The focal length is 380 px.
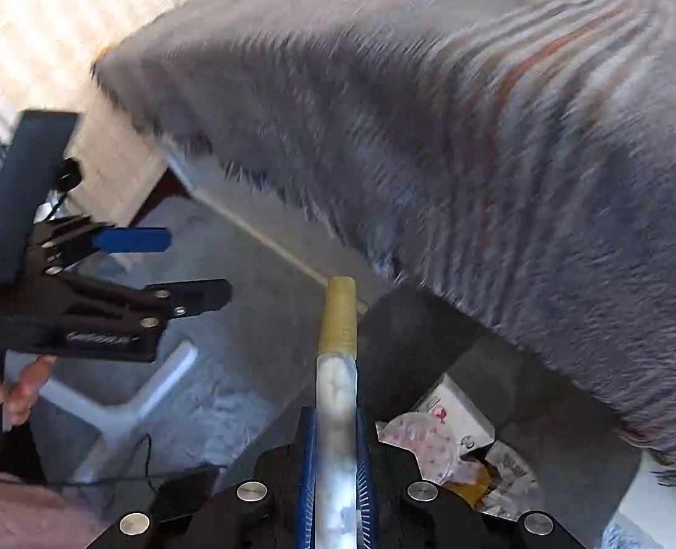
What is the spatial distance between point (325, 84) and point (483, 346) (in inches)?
9.35

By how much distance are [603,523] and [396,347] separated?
0.535 ft

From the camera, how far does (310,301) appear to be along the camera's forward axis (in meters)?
0.520

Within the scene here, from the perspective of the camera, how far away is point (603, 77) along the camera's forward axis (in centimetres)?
7.9

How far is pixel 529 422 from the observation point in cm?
26.8

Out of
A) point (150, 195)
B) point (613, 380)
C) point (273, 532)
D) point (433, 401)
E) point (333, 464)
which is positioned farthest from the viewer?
point (150, 195)

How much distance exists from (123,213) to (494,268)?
2.339 feet

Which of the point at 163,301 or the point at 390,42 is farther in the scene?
the point at 163,301

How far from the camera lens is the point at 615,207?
0.261ft

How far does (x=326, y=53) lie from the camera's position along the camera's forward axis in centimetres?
12.7

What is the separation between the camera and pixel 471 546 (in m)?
0.055

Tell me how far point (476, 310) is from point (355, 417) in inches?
3.80

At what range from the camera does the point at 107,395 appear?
1.742 feet

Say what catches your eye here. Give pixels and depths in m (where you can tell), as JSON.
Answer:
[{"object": "yellow-capped tube", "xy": [337, 465], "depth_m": 0.098}, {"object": "grey striped blanket", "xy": [549, 181], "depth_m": 0.094}, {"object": "grey bin", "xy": [580, 459]}]

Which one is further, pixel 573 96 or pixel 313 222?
pixel 313 222

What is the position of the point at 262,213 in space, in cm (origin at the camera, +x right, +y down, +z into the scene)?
(-10.8, -8.9, 53.6)

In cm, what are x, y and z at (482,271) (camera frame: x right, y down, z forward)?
(6.1, -0.2, 15.3)

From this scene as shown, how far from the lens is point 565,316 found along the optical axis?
0.127 metres
